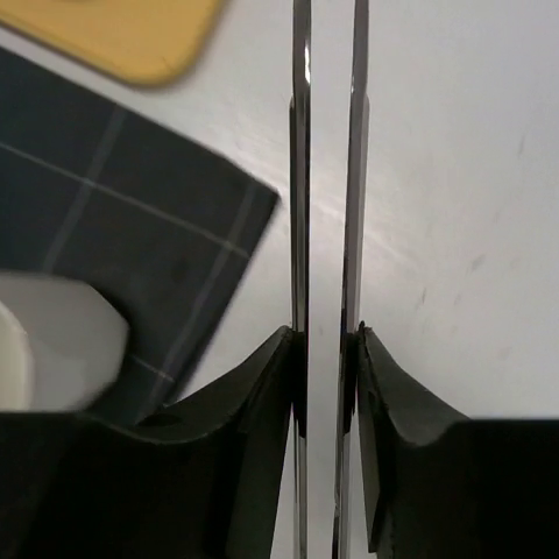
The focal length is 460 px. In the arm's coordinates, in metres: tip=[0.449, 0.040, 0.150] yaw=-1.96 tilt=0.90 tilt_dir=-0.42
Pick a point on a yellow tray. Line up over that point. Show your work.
Yellow tray: at (141, 41)
Going straight down, the gripper lands at: (327, 316)
Offset right in the picture ≈ -0.114 m
Offset up in the picture ≈ 0.165 m
Picture right, in the arm's axes = (cos(yaw), sin(yaw)) = (cos(-1.96), sin(-1.96)) = (-0.379, -0.925)
Picture up, in the arm's axes = (-sin(yaw), cos(yaw)) = (0.925, -0.379)
Move = offset right × picture right + offset up × picture up = -0.114 × (-0.379, -0.925) + 0.165 × (0.925, -0.379) = (0.196, 0.043) m
Target = tip + move = (0.449, 0.040) + (0.196, 0.043) = (0.645, 0.083) m
Distance to move = √(0.196² + 0.043²) = 0.201 m
Lined up before the move (within 0.02 m)? 0.201 ≥ 0.02, so no
